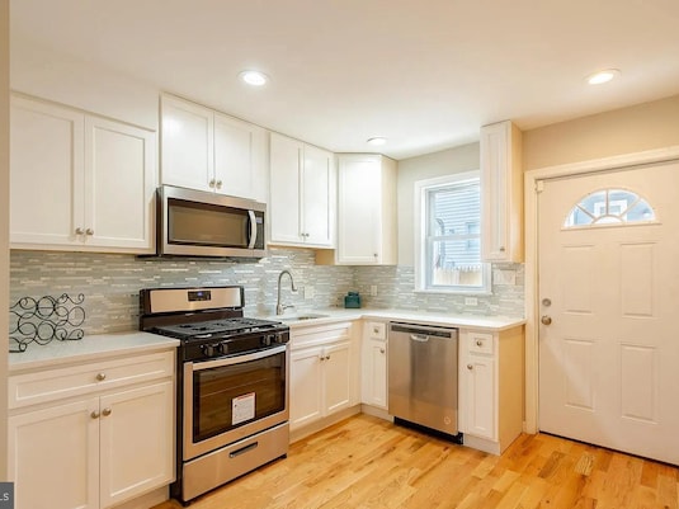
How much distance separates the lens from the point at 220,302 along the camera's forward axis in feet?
9.82

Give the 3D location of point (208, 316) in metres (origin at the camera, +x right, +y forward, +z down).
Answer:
(-0.95, 2.90, 0.45)

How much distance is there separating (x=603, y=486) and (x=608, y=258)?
4.82 ft

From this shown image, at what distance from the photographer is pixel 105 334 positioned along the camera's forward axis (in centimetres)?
241

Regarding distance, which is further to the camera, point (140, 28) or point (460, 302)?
point (460, 302)

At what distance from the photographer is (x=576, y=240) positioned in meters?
2.99

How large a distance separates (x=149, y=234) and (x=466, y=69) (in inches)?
82.7

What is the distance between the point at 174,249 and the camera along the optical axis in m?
2.50

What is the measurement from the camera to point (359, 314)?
3.56 m

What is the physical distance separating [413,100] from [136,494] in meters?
2.81

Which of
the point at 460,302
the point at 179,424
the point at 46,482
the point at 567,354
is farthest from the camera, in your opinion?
the point at 460,302

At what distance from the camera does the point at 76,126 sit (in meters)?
2.14

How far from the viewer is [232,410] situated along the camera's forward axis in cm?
245

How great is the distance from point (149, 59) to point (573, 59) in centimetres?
227

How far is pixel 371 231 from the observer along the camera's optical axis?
384 cm

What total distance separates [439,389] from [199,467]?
176 cm

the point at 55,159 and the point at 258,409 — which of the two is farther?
the point at 258,409

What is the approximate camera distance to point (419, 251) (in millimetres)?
3922

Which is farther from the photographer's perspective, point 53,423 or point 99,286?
point 99,286

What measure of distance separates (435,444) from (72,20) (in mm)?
3351

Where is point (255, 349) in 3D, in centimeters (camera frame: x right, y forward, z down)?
(-54, 257, 61)

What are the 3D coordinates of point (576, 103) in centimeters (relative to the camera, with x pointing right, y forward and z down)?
(161, 272, -102)

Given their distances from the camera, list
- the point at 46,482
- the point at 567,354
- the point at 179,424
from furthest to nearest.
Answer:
the point at 567,354 → the point at 179,424 → the point at 46,482
